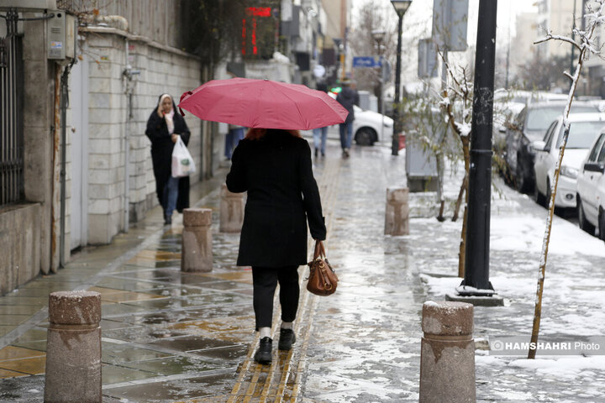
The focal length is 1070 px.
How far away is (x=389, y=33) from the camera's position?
65.2 metres

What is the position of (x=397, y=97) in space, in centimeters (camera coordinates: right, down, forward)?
(172, -189, 1942)

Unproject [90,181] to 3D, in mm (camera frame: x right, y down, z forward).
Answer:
(-2648, -246, 13320)

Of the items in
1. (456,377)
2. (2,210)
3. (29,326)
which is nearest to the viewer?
(456,377)

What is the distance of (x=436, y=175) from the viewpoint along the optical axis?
60.1 ft

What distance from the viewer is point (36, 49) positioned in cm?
1020

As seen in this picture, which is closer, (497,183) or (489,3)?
(489,3)

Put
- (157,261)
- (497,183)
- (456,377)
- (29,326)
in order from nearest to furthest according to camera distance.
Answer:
1. (456,377)
2. (29,326)
3. (157,261)
4. (497,183)

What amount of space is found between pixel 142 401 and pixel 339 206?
11.7 m

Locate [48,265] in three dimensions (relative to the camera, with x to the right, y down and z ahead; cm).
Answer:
(-253, 64, 1063)

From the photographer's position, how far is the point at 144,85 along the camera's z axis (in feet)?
52.5

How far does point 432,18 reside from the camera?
38.7ft

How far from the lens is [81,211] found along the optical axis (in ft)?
42.2

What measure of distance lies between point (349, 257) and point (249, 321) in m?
3.86

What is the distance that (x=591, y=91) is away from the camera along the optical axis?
76.6m

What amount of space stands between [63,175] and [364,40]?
6509cm

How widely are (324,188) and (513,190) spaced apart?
397cm

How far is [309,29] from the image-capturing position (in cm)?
5972

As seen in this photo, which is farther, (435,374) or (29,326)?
(29,326)

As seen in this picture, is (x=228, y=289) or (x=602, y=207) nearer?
(x=228, y=289)

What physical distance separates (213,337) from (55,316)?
223 centimetres

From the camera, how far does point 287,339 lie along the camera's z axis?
24.4 feet

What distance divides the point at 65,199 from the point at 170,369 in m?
4.83
